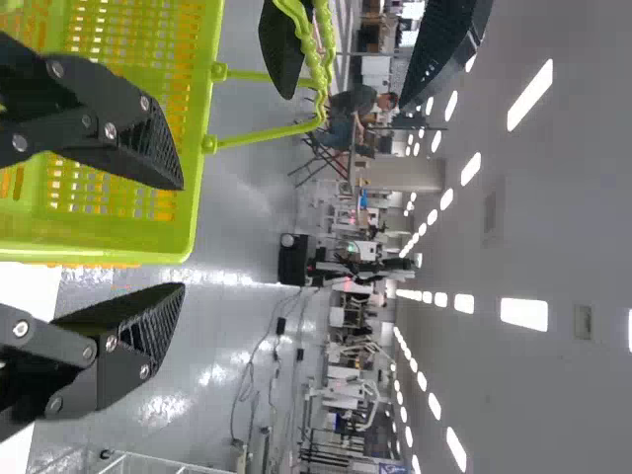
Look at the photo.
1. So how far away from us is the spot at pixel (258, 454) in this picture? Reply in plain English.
Estimated at 4.10 metres.
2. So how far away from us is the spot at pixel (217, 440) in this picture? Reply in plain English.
Estimated at 3.00 metres.
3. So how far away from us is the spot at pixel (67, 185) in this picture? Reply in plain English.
Estimated at 0.42 metres.
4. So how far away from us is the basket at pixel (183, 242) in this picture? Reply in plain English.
Estimated at 0.41 metres.
